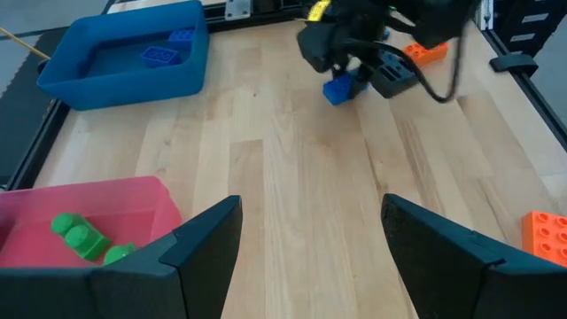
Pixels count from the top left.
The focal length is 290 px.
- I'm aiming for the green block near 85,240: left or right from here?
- Left
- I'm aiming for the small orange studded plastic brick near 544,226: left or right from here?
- Right
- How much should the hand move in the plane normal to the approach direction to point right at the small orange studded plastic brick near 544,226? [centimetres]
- Right by 25.0 cm / down by 10.3 cm
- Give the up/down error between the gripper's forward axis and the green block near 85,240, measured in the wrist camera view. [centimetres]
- Down by 14.0 cm
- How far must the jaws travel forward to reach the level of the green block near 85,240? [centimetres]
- 17.9 cm
